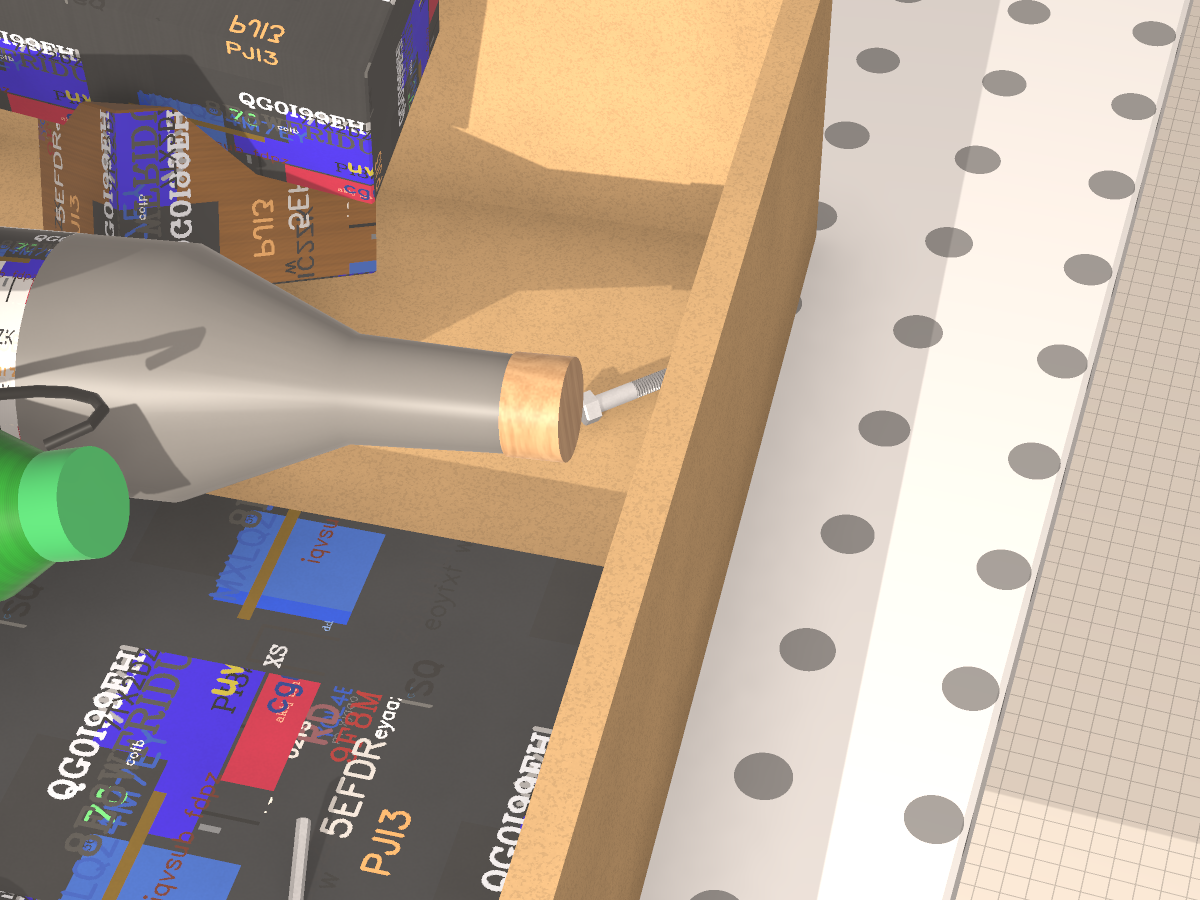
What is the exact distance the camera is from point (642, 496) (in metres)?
0.584

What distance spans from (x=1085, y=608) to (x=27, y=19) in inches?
41.53

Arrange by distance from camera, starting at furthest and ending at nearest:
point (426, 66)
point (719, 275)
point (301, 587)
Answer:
point (426, 66) → point (301, 587) → point (719, 275)

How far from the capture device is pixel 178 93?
72.5 cm

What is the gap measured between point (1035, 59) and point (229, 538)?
1.275 ft

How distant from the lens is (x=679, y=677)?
0.654m

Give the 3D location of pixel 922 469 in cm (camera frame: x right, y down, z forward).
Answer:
(10.3, 0.6, 75.8)

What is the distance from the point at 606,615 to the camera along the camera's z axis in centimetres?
55.7

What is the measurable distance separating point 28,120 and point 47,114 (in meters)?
0.125

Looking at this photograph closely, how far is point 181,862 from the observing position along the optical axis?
624 millimetres

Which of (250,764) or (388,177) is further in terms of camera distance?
(388,177)

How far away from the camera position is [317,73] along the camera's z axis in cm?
69.6

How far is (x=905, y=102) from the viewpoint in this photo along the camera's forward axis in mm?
895

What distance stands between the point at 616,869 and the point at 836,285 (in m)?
0.293

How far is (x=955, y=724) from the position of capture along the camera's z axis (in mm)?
685

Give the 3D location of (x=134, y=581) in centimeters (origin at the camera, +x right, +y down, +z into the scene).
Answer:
(-13.6, 3.8, 69.5)

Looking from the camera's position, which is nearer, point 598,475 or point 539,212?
point 598,475
